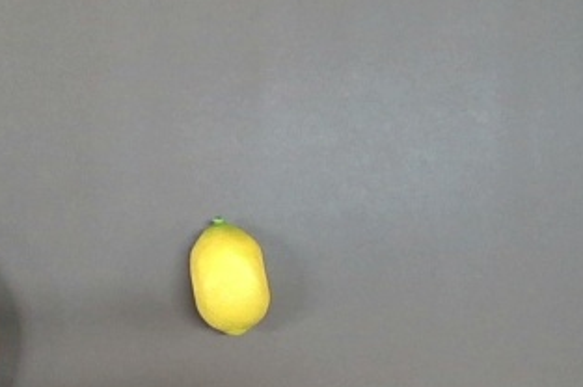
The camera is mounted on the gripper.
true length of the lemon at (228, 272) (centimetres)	9.2
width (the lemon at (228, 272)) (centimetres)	5.5
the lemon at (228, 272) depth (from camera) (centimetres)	53.9
